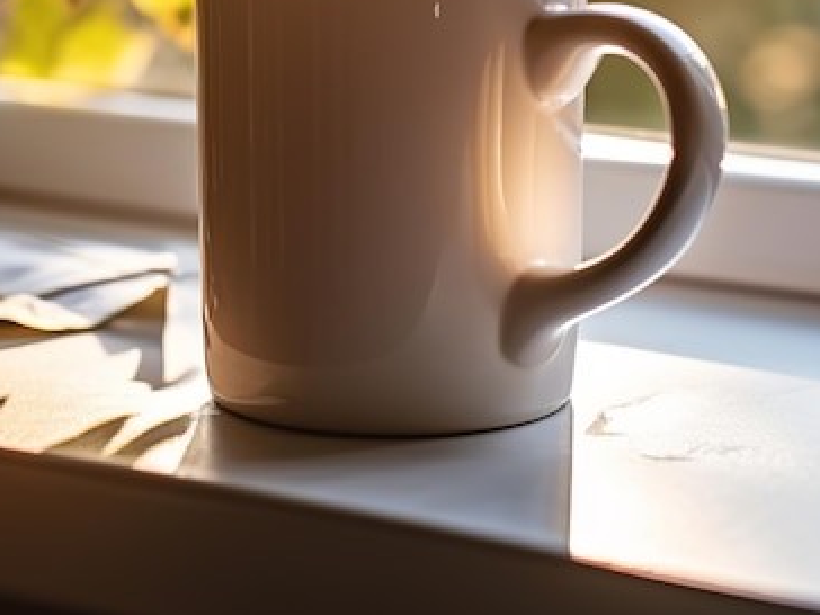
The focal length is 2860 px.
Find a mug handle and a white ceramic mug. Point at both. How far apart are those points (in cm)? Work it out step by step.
Mug handle: at (683, 174), depth: about 58.7 cm
White ceramic mug: at (415, 165), depth: about 59.6 cm
Difference across the image: about 5.5 cm
Depth difference = 59.6 - 58.7 = 0.9 cm
Distance = sqrt(difference across the image^2 + depth difference^2) = sqrt(5.5^2 + 0.9^2) = 5.6 cm
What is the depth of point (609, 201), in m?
0.74
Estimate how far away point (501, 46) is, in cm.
59.8
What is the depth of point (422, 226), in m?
0.60
